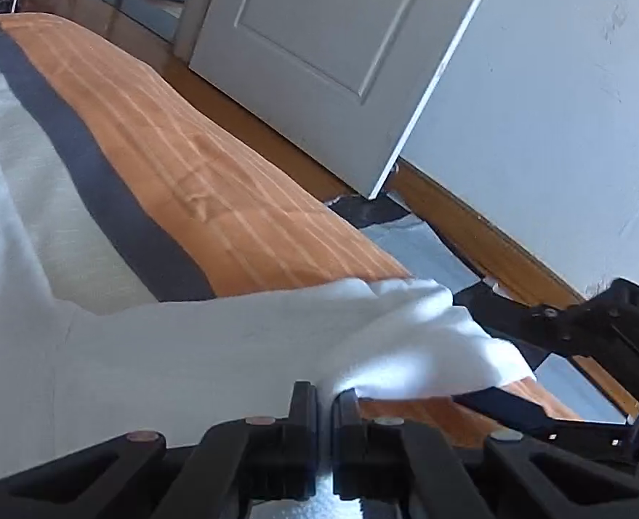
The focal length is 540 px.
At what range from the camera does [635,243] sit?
119.6 cm

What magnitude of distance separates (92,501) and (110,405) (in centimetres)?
13.7

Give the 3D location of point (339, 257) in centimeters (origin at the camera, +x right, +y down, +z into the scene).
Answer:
(1.4, -0.1, 37.5)

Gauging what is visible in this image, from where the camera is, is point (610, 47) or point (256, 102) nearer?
point (610, 47)

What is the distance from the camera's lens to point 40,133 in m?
0.330

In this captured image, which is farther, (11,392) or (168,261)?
(168,261)

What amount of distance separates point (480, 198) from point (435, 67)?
37.0cm

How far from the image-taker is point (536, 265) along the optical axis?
4.400 feet

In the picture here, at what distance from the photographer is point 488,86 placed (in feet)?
4.317

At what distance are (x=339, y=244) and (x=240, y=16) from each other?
146.1cm

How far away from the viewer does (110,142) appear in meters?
0.355

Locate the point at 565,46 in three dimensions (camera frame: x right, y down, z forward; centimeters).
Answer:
(61.3, -53.5, 117.6)

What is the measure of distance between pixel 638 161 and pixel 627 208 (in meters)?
0.123

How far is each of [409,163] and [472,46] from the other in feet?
1.239

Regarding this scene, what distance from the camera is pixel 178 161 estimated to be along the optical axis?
1.230 ft

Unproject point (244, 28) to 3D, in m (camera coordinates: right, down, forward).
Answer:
(-0.239, -0.739, 1.610)

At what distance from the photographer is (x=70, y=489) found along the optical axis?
0.078m

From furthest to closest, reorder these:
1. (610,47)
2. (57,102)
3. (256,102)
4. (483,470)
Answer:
(256,102) > (610,47) > (57,102) > (483,470)

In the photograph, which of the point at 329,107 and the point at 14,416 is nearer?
the point at 14,416

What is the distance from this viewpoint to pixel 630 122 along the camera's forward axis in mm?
1140

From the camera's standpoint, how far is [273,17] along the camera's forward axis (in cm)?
153.6

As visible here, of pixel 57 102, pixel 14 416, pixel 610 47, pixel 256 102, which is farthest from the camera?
pixel 256 102

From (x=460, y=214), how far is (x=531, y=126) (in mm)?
307
